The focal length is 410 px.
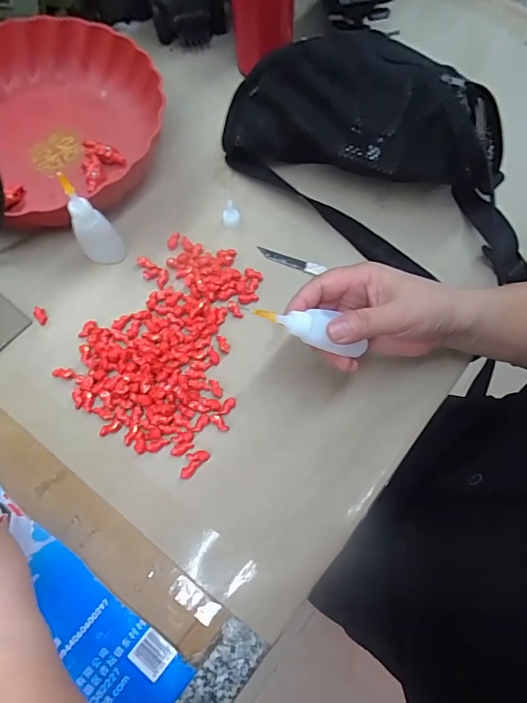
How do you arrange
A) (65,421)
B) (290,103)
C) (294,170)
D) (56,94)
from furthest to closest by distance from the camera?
(56,94) → (294,170) → (290,103) → (65,421)

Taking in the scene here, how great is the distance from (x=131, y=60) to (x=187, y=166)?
123 millimetres

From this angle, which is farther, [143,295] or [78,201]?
[143,295]

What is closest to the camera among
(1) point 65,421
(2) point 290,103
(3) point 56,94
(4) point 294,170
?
(1) point 65,421

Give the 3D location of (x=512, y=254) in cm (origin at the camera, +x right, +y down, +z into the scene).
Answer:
(24.1, -9.1, 39.8)

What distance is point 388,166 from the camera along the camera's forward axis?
0.397m

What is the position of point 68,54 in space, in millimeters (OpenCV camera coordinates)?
(-208, -314, 495)

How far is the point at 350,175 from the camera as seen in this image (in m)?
0.435

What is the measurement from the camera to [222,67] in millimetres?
514

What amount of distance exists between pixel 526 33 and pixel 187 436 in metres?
0.652

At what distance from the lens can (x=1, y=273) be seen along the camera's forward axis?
0.410m

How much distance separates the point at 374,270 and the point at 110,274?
0.817 ft

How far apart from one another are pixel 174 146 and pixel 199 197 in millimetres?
58

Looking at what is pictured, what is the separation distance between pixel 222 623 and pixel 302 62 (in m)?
0.464

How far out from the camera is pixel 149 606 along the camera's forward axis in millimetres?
287

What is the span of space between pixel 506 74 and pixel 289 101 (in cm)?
34.0

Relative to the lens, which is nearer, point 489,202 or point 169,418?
point 169,418

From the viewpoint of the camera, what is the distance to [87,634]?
0.913 feet

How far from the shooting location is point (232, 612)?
287 millimetres

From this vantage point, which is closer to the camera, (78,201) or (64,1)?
(78,201)

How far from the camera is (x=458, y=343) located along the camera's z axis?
33.7 centimetres

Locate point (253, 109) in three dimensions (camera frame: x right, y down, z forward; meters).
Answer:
(-0.008, -0.220, 0.411)

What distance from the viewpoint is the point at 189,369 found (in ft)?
1.179
